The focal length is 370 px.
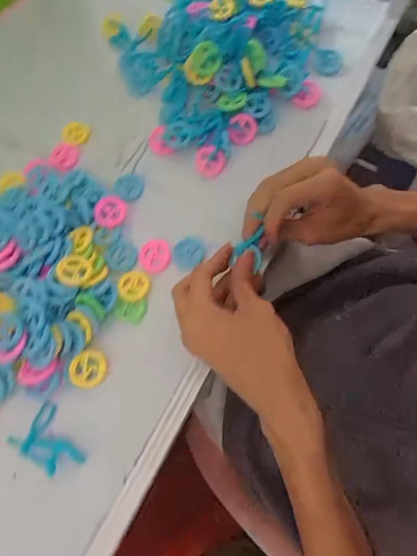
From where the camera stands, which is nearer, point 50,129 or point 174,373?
point 174,373

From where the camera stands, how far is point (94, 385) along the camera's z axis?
1.052 ft

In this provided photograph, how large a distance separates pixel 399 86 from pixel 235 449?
503 mm

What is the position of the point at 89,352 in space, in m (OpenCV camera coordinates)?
(-0.103, 0.063, 0.323)

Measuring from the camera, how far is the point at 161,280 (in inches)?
13.54

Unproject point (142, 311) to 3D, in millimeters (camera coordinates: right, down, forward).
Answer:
(-61, 29, 336)

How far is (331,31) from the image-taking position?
0.41 metres

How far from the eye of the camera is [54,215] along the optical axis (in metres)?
0.34

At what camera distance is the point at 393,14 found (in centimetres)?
43.1

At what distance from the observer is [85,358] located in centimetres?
32.1

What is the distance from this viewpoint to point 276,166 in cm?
38.5

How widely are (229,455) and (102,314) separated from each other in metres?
0.26

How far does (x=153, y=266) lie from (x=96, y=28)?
1.549 feet

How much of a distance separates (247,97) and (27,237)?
259 millimetres

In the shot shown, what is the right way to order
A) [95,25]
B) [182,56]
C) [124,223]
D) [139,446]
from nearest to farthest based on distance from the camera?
[139,446], [124,223], [182,56], [95,25]

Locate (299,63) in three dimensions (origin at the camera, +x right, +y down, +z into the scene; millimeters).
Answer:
(102, -243, 393)

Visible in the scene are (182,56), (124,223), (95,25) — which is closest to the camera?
(124,223)

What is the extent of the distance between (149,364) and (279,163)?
0.795ft

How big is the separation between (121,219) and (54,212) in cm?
6.2

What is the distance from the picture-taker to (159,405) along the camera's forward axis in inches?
12.77

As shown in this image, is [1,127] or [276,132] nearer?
[276,132]

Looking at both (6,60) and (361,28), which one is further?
(6,60)

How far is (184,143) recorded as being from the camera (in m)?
0.38
